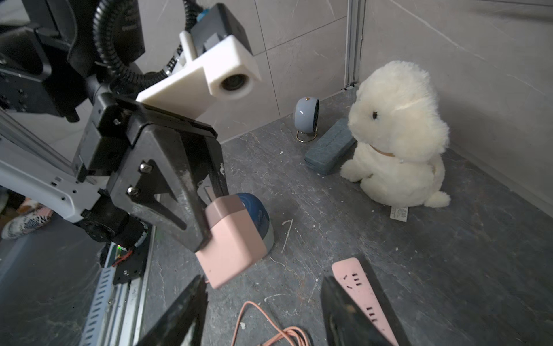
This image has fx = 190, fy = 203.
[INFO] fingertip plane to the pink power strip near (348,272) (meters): 0.15
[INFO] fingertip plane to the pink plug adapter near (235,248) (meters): 0.02
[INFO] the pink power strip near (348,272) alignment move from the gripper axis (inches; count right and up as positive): 5, -7
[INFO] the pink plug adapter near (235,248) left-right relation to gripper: left
